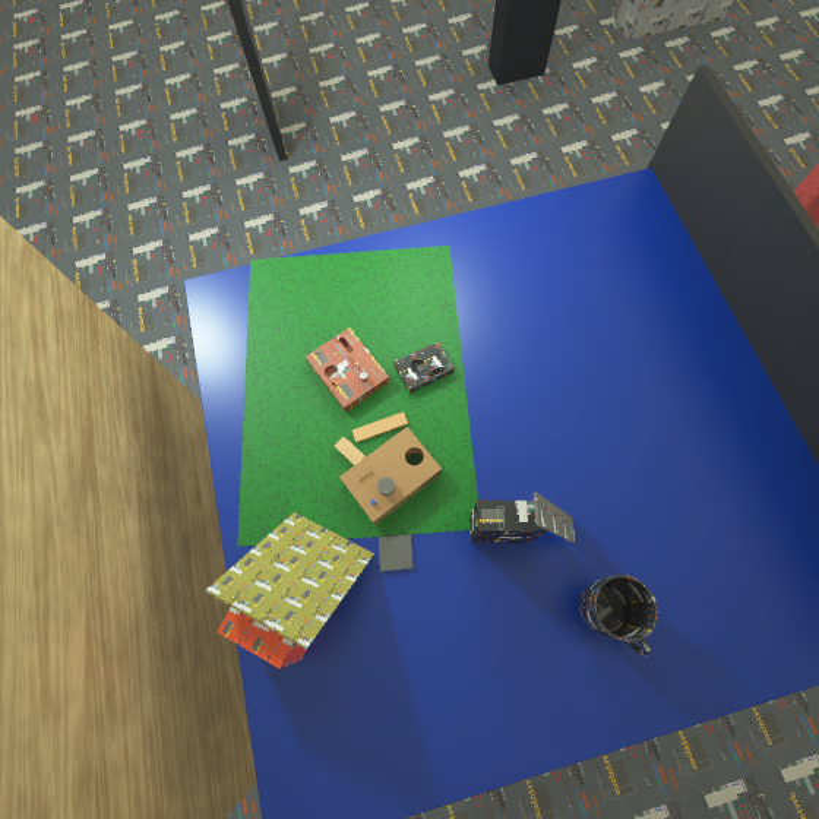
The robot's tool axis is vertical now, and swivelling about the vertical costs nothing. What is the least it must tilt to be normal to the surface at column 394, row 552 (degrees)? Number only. 0
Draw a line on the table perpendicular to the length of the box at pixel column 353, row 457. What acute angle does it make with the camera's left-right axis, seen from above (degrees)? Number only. 43
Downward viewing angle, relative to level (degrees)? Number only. 70
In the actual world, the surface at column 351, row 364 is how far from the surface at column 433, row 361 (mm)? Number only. 165
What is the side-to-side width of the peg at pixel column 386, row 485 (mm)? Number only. 31
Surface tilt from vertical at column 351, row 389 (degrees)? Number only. 89
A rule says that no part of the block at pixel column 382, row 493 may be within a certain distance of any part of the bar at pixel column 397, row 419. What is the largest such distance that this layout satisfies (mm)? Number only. 16
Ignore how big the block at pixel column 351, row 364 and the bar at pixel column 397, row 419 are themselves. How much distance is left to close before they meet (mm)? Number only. 42
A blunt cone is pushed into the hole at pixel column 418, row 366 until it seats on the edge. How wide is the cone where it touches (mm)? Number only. 33
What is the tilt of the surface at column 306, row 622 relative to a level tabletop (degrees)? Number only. 51
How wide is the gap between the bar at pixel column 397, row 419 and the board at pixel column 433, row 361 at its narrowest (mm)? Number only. 42
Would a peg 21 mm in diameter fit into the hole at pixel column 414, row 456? Yes.
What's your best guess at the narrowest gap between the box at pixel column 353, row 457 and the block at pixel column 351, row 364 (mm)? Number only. 54
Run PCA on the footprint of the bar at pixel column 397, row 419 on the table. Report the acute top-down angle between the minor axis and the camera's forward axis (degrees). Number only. 20
